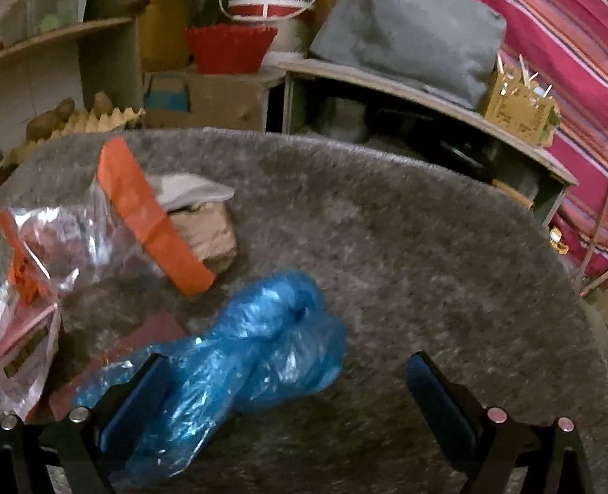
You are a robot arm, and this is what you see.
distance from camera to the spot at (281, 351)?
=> Roughly 0.102m.
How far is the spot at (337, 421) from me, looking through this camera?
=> Roughly 0.114m.
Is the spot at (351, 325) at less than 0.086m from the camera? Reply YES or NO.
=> NO.
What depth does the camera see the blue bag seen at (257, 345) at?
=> Roughly 0.102m.
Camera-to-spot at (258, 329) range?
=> Roughly 0.106m.
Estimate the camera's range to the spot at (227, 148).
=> Roughly 0.272m.
